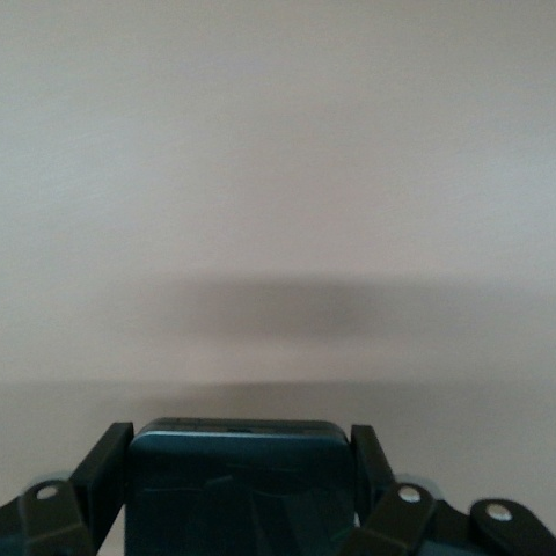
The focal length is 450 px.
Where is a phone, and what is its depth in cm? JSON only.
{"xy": [221, 487], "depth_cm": 14.0}
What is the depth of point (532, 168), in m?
0.241
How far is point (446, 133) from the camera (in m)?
0.234
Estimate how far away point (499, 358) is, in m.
0.250
